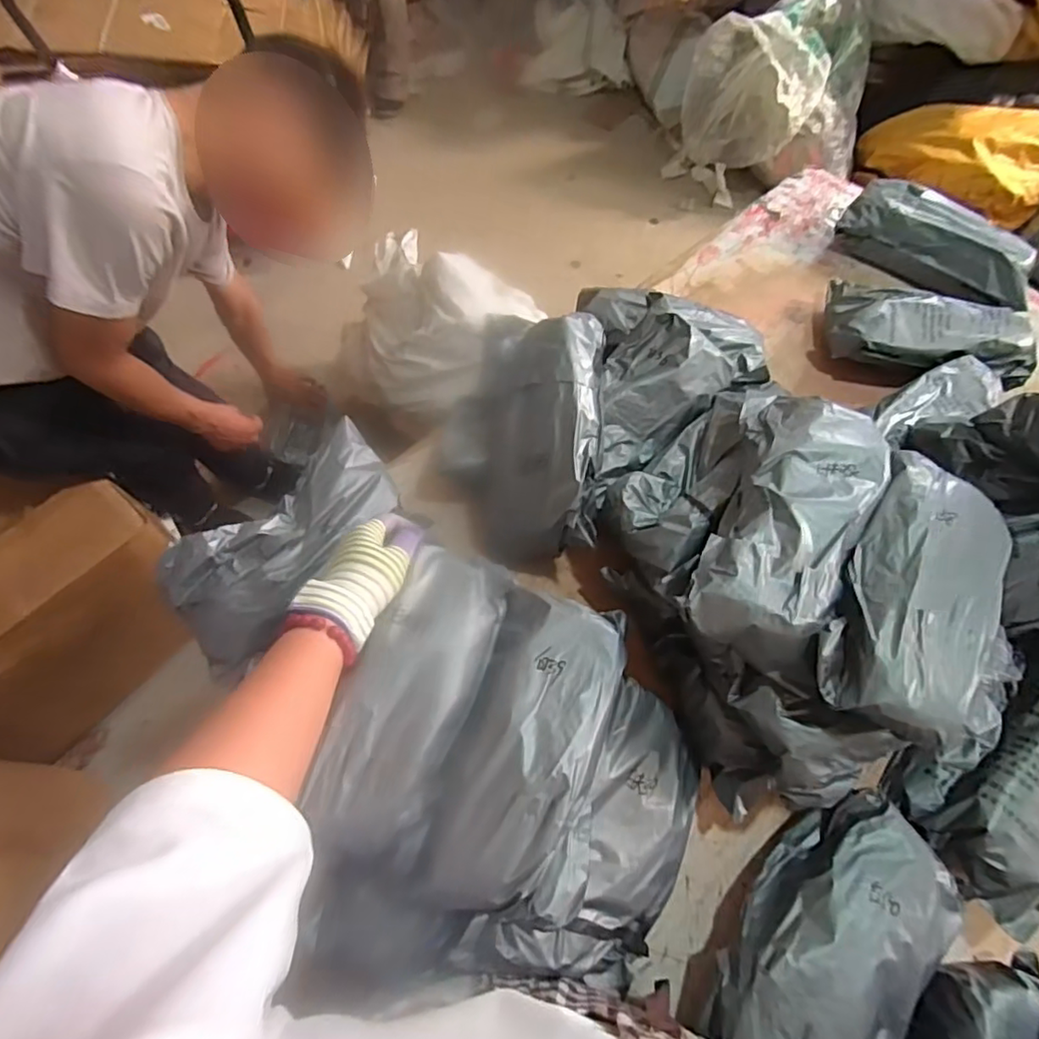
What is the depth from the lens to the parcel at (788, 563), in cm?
54.6
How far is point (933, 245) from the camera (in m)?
0.893
